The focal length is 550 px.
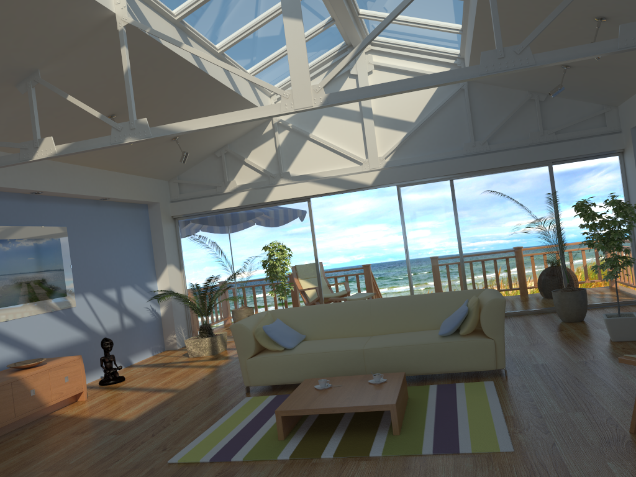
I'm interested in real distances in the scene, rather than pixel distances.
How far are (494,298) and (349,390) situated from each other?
151 centimetres

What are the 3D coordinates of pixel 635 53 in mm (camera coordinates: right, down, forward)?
(3030, -1763, 5254)

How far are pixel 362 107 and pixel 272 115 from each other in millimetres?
4067

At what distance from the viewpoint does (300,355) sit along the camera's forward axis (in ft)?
16.0

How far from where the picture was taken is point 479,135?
7.52m

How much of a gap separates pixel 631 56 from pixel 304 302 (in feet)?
16.6

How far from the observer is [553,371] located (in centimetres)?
448

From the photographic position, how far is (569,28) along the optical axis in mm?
5036

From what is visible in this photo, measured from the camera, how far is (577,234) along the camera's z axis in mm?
7280

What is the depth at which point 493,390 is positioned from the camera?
4110 mm

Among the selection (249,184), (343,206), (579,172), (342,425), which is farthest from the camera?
(343,206)

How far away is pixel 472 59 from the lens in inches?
260

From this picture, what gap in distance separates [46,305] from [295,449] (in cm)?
380

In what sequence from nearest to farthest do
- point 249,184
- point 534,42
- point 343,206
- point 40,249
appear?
point 534,42 → point 40,249 → point 249,184 → point 343,206

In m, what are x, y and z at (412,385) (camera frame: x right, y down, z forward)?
(0.79, 1.23, 4.60)

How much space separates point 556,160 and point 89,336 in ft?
20.7

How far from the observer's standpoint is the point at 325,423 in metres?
3.86

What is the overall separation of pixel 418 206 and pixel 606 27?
339 cm

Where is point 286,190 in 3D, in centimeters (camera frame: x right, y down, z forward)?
(-46, -70, 806)

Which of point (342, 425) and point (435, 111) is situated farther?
point (435, 111)

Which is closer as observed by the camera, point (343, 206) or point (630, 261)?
point (630, 261)

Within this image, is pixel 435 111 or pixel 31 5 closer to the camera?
pixel 31 5

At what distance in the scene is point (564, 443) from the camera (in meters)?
3.04
